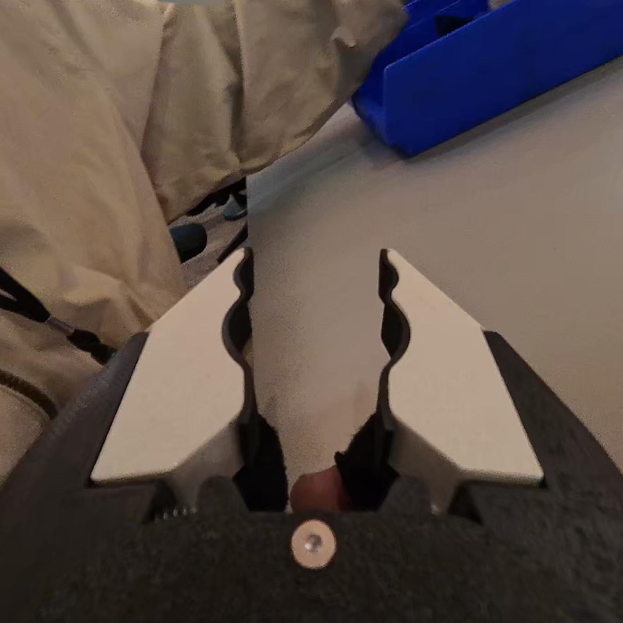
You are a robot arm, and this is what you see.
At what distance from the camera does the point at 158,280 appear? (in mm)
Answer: Roughly 357 millimetres.
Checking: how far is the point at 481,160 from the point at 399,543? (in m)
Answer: Roughly 0.382 metres.
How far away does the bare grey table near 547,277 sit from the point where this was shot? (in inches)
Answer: Roughly 9.4 inches.
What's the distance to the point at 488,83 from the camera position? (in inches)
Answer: Roughly 14.1 inches.
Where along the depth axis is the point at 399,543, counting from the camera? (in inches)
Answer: Roughly 2.0 inches.
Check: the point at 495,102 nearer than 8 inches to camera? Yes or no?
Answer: No.
